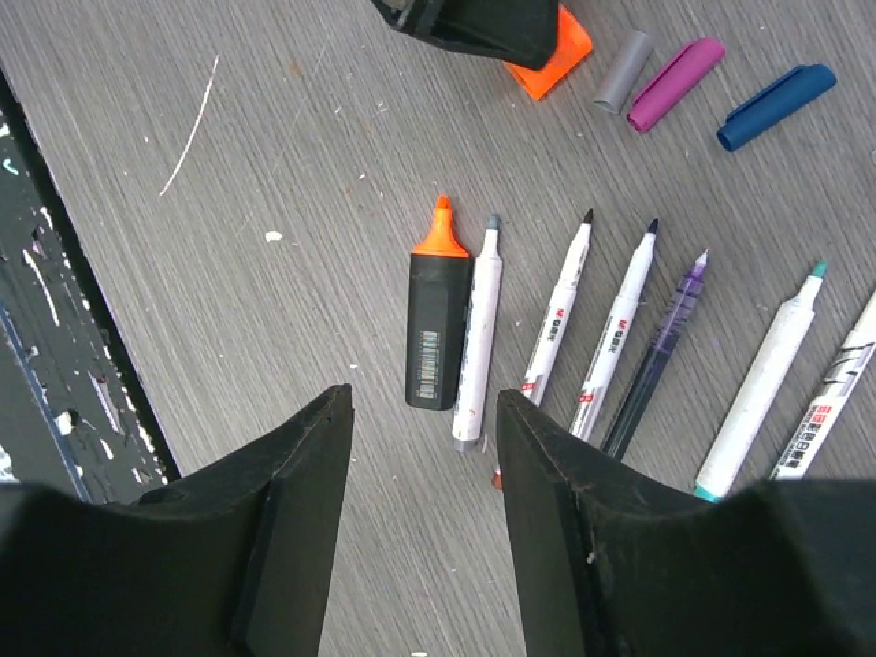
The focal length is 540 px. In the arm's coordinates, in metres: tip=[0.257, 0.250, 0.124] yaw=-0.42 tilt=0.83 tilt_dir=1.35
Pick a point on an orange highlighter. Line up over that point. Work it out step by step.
Orange highlighter: pixel (440, 286)
Where the gripper would land: (473, 358)
Error right in the picture ≈ -0.014 m
Error up in the picture ≈ 0.033 m
Picture right, in the arm's axes = (cos(yaw), sin(yaw)) = (cos(-0.42), sin(-0.42)) = (0.913, -0.408)
Picture up, in the arm's axes = (-sin(yaw), cos(yaw)) = (0.408, 0.913)
Move = error right × picture right + error up × picture up = -0.014 × (0.913, -0.408) + 0.033 × (0.408, 0.913) = (0.001, 0.036) m
New position = tip + move = (0.257, 0.250) + (0.001, 0.036) = (0.258, 0.286) m
Length of the move = √(0.001² + 0.036²) = 0.036 m
Lined up before the move (within 0.02 m)? 0.036 ≥ 0.02, so no
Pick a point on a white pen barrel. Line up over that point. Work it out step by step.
White pen barrel: pixel (487, 267)
Where the gripper would land: (473, 358)
Error right in the picture ≈ 0.008 m
Error up in the picture ≈ 0.042 m
Picture right, in the arm's axes = (cos(yaw), sin(yaw)) = (cos(-0.42), sin(-0.42)) = (0.913, -0.408)
Picture up, in the arm's axes = (-sin(yaw), cos(yaw)) = (0.408, 0.913)
Move = error right × picture right + error up × picture up = 0.008 × (0.913, -0.408) + 0.042 × (0.408, 0.913) = (0.024, 0.035) m
New position = tip + move = (0.257, 0.250) + (0.024, 0.035) = (0.281, 0.285) m
Length of the move = √(0.024² + 0.035²) = 0.042 m
Lined up before the move (within 0.02 m)? 0.042 ≥ 0.02, so no
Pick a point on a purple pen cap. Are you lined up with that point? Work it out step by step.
Purple pen cap: pixel (698, 58)
Where the gripper would land: (473, 358)
Error right in the picture ≈ 0.093 m
Error up in the picture ≈ 0.124 m
Picture right, in the arm's axes = (cos(yaw), sin(yaw)) = (cos(-0.42), sin(-0.42)) = (0.913, -0.408)
Picture up, in the arm's axes = (-sin(yaw), cos(yaw)) = (0.408, 0.913)
Move = error right × picture right + error up × picture up = 0.093 × (0.913, -0.408) + 0.124 × (0.408, 0.913) = (0.136, 0.075) m
New position = tip + move = (0.257, 0.250) + (0.136, 0.075) = (0.393, 0.325) m
Length of the move = √(0.136² + 0.075²) = 0.155 m
Lined up (within 0.02 m)? 0.155 ≥ 0.02, so no
